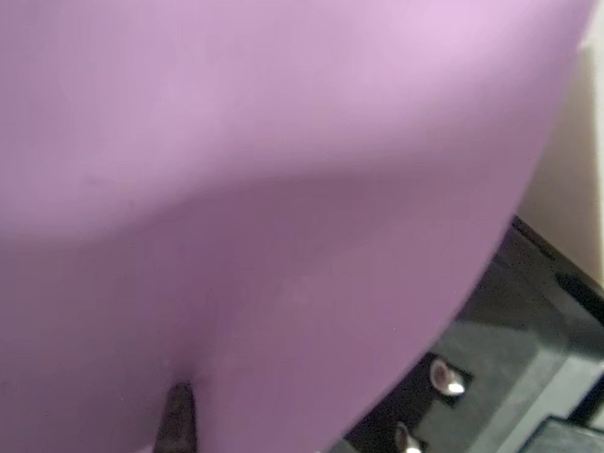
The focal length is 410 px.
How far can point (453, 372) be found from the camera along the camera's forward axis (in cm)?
10.4

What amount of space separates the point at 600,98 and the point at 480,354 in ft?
0.212

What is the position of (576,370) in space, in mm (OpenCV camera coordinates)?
(51, 25, 100)

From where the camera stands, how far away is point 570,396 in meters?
0.104

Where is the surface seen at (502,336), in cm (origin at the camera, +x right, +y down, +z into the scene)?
(3.8, 1.9, 9.8)

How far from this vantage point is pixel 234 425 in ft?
0.290

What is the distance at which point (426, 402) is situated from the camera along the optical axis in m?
0.111

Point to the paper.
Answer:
[91, 63]

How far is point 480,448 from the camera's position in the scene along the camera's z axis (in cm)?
10.9

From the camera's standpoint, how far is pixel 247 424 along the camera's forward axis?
0.295 ft

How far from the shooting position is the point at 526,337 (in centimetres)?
9.6

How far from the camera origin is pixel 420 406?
11.2 cm
